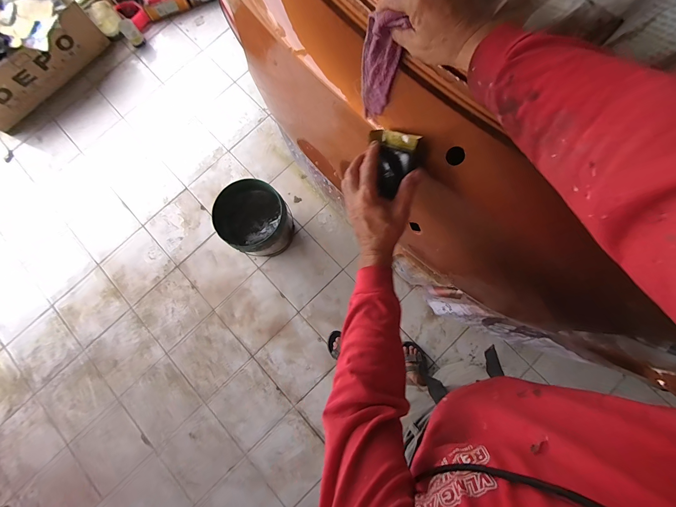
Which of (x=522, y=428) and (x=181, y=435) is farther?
(x=181, y=435)

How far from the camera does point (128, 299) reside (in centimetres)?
147.8

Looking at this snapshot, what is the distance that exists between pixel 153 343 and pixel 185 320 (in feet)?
0.599

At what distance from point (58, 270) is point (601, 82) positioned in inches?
83.12

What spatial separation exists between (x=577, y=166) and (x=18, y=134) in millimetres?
2541

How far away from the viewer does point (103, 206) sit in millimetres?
1578

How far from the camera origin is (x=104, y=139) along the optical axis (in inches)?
65.72

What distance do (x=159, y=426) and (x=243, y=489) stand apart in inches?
18.25

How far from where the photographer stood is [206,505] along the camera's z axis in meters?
1.285

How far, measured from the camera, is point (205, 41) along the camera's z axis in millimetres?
1698

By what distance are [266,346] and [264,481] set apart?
544mm

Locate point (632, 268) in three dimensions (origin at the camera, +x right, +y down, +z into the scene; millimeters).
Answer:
(275, 14, 278)

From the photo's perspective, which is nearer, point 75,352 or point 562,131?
point 562,131

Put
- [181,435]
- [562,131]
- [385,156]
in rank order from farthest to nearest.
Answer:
[181,435] → [385,156] → [562,131]

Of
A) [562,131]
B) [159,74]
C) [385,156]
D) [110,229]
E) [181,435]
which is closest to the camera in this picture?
[562,131]

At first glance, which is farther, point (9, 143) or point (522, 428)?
point (9, 143)

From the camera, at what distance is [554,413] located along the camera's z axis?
0.994 feet

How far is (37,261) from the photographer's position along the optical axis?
1527 mm

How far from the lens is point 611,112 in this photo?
0.819 feet

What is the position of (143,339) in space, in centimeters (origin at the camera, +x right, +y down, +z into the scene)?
(-92.5, 41.1, 142.2)

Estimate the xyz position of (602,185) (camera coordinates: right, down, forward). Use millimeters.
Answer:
(235, -60, 266)

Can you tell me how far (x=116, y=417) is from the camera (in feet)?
4.512

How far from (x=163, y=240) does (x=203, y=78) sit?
0.941m
